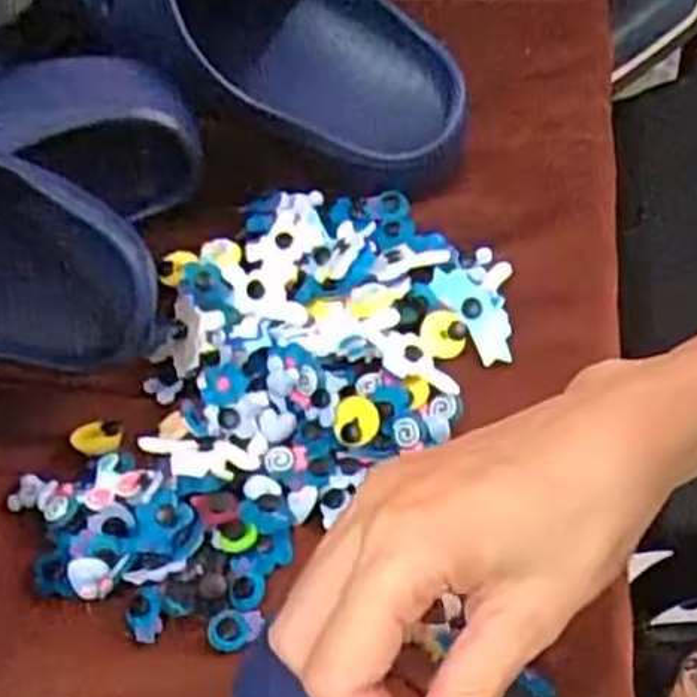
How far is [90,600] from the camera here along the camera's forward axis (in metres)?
0.427

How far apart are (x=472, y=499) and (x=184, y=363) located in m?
0.292

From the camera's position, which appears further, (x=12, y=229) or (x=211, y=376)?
(x=211, y=376)

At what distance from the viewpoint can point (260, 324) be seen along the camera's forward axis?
516mm

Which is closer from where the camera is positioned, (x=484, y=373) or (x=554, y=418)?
(x=554, y=418)

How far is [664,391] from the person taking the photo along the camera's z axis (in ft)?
0.882

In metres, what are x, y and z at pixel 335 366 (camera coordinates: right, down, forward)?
(-0.006, 0.011, 0.490)

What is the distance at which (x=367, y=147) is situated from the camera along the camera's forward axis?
0.569 meters

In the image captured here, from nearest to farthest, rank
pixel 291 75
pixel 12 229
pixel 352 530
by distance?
pixel 352 530 < pixel 12 229 < pixel 291 75

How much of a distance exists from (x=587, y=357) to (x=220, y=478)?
0.204 m

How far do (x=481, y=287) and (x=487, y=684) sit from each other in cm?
30.5

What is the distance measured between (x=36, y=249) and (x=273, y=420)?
0.134 meters

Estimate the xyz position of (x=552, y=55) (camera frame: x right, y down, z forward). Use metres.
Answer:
(0.137, -0.189, 0.649)

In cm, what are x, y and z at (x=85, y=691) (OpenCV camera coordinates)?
(-11.5, 15.1, 40.3)

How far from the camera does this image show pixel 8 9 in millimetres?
509

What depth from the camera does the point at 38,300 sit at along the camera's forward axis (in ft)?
1.507

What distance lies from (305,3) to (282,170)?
0.308 ft

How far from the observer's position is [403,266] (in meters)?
0.532

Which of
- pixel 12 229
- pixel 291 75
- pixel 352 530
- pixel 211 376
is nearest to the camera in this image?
pixel 352 530

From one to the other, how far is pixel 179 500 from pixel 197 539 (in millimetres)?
21

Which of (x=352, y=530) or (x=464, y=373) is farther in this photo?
(x=464, y=373)

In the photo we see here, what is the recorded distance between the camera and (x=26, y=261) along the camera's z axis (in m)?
0.450

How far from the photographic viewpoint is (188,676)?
40.0 centimetres
